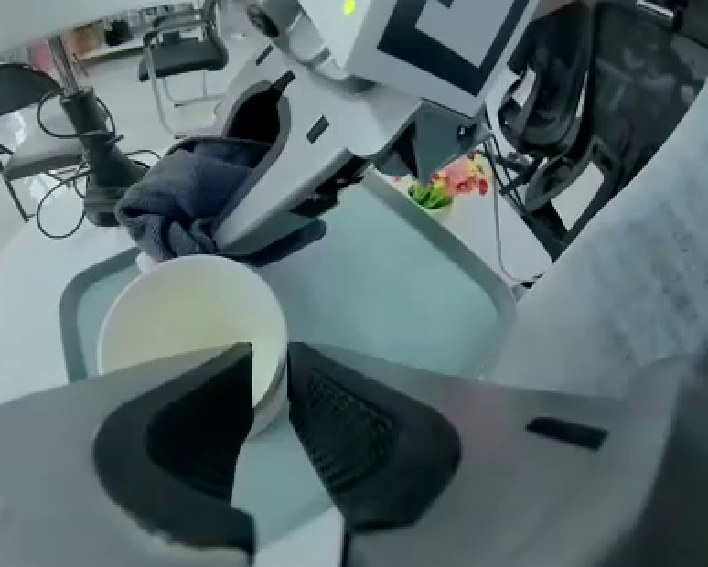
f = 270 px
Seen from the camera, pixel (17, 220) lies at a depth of 72.6 centimeters.
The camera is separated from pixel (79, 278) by 16.3 centimeters.
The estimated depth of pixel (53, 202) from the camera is 19.3 centimeters.
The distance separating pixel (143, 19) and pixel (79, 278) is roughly 389.0 centimeters.
